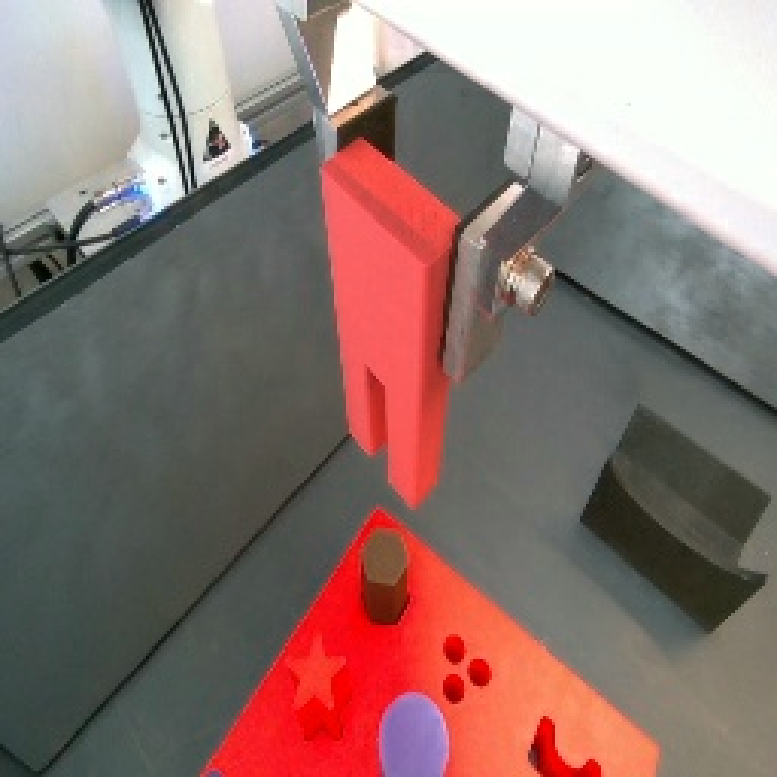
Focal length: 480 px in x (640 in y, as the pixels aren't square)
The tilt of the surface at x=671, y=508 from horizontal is 2 deg.
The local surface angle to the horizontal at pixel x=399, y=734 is 2 deg.
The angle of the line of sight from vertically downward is 41 deg.
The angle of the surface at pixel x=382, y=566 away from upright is 89 deg.
